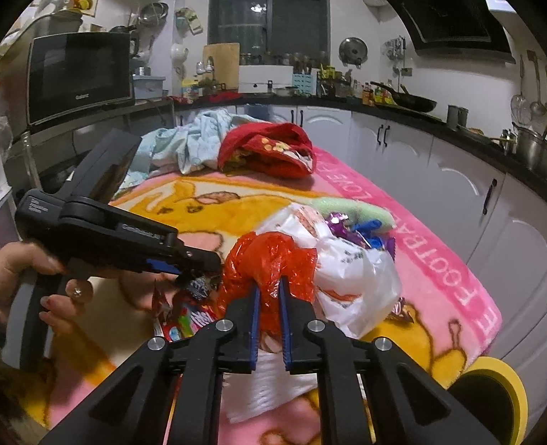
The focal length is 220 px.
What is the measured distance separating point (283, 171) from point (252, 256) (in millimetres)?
344

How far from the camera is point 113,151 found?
12.9 centimetres

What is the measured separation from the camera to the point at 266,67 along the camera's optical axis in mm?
1630

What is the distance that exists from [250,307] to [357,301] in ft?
0.268

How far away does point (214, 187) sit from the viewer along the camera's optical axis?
43.0cm

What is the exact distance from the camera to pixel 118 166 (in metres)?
0.132

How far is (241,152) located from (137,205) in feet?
0.828

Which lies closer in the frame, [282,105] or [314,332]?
[314,332]

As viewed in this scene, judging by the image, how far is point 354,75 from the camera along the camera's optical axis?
1660mm

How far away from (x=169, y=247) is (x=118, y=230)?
0.120ft

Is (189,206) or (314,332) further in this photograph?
(189,206)

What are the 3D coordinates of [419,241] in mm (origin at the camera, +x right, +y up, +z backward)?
(234, -29, -295)

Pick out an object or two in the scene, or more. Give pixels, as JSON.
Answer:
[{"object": "black microwave oven", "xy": [80, 74]}]

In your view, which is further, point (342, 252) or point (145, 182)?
point (145, 182)

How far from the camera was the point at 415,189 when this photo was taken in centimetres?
87.4

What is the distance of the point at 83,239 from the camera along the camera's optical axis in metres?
0.098

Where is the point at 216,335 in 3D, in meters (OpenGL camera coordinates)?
(-0.021, -0.041, -0.070)

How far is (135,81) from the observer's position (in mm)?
773
